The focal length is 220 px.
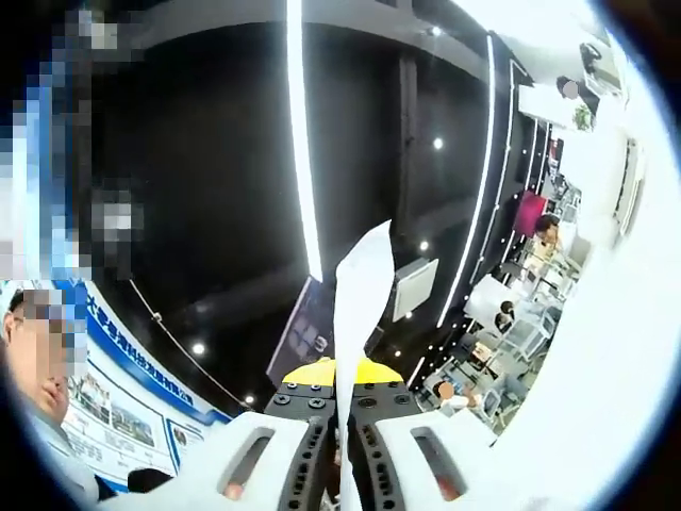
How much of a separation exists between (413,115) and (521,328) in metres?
2.735

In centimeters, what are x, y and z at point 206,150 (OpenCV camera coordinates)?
(-106.1, -85.7, 139.8)

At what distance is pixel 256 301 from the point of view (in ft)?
7.558

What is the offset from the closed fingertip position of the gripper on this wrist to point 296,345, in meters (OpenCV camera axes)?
(-0.194, 0.300, 0.733)

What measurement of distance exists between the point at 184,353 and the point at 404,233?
3.245 meters

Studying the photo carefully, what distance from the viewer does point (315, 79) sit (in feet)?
4.998

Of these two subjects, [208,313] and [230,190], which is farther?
[208,313]

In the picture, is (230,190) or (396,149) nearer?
(230,190)

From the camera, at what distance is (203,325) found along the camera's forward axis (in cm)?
206.9

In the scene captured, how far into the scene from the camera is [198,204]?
1.567 m

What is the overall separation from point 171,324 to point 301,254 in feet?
5.455

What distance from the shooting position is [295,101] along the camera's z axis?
1272mm

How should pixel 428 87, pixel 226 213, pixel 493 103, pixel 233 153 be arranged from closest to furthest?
1. pixel 233 153
2. pixel 226 213
3. pixel 428 87
4. pixel 493 103

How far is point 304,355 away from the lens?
0.834 m

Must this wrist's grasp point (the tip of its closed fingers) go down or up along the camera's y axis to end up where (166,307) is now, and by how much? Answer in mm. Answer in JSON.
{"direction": "down", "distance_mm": 437}

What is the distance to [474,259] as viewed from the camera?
14.750 ft

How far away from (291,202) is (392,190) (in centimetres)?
124.8

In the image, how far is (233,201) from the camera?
1.725 m

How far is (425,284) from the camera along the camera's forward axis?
348.0cm

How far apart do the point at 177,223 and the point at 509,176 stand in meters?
6.032

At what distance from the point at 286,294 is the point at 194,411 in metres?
1.896

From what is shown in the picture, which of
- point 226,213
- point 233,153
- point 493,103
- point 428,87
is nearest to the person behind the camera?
point 233,153

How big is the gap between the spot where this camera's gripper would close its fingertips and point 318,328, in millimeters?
713

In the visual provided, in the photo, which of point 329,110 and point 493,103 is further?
point 493,103

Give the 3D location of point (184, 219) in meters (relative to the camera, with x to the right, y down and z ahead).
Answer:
(-1.325, -0.330, 1.550)

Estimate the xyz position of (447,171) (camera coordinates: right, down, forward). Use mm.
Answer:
(1570, -1282, 2877)

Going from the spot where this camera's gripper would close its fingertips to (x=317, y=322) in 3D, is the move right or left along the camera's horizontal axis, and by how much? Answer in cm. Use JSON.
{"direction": "left", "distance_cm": 9.8}
